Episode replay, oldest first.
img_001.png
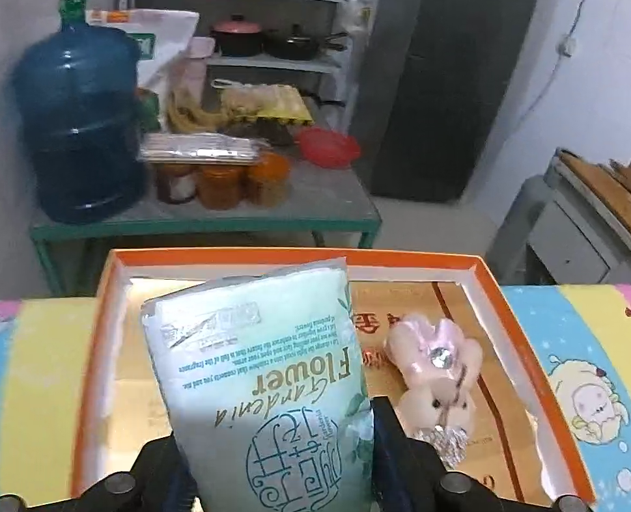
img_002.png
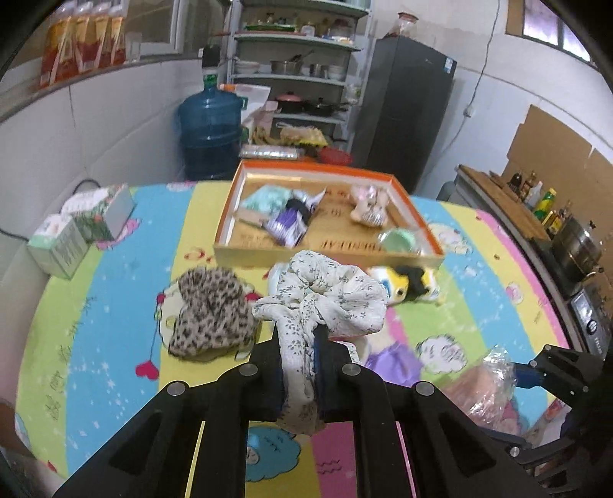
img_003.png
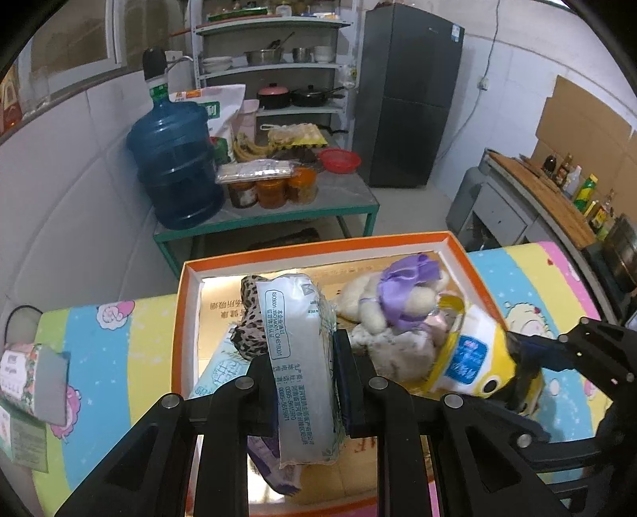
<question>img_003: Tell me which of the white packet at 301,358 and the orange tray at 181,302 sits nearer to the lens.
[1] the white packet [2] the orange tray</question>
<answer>1</answer>
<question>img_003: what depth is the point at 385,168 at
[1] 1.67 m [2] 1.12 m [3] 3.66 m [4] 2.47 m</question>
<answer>1</answer>
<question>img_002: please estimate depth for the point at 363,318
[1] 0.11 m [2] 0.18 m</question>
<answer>1</answer>
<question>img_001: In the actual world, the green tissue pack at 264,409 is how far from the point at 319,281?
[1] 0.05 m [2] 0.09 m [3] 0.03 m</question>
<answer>3</answer>
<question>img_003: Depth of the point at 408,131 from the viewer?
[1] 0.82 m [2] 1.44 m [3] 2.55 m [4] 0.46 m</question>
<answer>2</answer>
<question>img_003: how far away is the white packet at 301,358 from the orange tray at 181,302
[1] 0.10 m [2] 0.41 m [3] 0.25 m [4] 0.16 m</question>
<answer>4</answer>
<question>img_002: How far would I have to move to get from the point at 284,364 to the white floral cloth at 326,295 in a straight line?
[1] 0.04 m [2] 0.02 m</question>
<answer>1</answer>
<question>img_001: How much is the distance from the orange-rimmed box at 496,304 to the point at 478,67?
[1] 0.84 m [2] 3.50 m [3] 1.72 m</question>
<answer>3</answer>
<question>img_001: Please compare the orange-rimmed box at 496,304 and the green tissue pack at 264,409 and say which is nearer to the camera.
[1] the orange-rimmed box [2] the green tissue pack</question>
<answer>2</answer>
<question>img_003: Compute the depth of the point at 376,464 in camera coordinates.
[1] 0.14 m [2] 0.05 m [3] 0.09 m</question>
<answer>1</answer>
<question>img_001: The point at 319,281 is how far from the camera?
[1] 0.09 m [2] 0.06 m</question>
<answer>1</answer>
